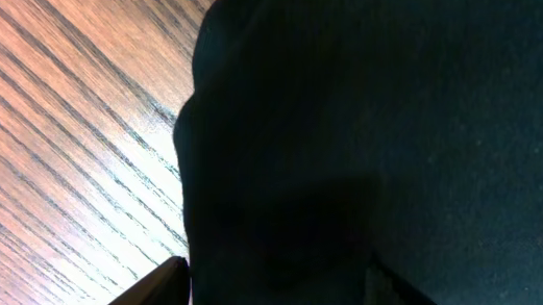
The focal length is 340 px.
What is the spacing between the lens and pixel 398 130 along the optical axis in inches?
3.22

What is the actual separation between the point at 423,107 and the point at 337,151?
0.023 meters

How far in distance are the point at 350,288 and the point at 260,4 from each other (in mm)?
81

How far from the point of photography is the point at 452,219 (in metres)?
0.088

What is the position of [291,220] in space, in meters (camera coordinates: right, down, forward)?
(0.005, 0.019, 0.093)

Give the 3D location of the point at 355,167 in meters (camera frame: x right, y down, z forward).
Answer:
(0.022, 0.004, 0.086)

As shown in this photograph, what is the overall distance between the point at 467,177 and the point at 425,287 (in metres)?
0.035

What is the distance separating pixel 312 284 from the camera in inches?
3.92

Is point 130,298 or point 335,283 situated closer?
point 130,298

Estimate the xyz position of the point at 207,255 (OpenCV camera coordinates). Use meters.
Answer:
(-0.019, 0.030, 0.100)

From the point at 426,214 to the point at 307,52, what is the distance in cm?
5.2

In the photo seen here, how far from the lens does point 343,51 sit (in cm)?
7.7

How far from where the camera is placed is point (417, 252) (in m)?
0.092

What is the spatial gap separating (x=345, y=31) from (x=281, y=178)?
0.039m

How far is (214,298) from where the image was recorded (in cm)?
10.4

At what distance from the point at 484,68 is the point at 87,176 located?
10.6 centimetres

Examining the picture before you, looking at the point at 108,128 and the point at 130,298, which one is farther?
the point at 108,128

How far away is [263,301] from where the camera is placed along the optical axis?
103 millimetres

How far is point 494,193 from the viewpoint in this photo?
0.085m

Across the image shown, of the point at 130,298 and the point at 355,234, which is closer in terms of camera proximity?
the point at 130,298

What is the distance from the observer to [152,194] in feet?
0.317
